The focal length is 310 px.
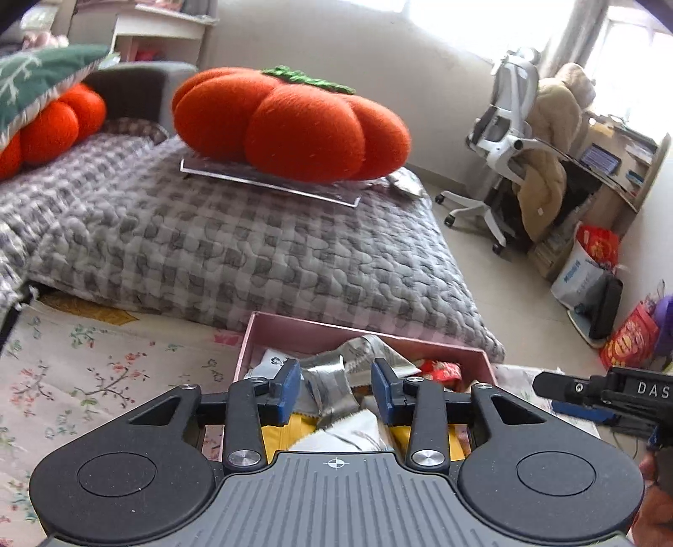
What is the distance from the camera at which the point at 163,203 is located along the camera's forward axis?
0.961 feet

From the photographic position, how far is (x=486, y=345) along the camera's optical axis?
35.8 cm

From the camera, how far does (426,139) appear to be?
6.419 feet

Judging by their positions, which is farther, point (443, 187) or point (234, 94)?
point (443, 187)

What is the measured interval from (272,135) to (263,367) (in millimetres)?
235

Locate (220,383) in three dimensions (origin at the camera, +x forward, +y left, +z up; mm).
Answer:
(254, 103, -81)

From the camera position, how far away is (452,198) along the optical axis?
1.760 meters

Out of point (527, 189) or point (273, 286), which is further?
point (527, 189)

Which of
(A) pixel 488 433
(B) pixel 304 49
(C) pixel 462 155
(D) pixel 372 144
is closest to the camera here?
(A) pixel 488 433

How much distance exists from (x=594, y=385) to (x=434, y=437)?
0.407 feet

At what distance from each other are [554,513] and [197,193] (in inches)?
15.31

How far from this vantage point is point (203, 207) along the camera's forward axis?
1.018 ft

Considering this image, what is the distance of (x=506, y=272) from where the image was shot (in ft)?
4.687

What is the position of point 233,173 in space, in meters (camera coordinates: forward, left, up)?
(0.355, 0.129, 0.145)

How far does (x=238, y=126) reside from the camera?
304 mm

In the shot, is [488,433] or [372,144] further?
[372,144]

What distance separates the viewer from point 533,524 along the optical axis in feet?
0.116

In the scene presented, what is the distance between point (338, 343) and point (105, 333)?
0.229 metres

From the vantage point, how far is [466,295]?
0.379 m

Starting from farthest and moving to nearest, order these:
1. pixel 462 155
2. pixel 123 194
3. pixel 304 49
pixel 462 155 → pixel 304 49 → pixel 123 194

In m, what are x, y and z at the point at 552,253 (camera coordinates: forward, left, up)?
(1.505, -1.248, 0.220)

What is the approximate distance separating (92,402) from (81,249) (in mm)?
154

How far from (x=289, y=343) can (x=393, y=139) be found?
285 millimetres
